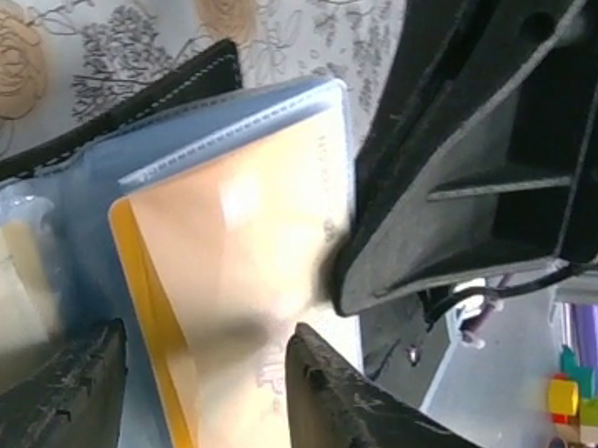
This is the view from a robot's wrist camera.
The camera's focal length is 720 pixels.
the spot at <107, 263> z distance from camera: 13.4 cm
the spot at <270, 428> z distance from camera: 16.4 cm
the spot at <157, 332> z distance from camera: 13.7 cm
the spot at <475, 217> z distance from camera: 19.7 cm
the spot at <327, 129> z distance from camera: 14.7 cm
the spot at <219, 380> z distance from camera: 15.0 cm
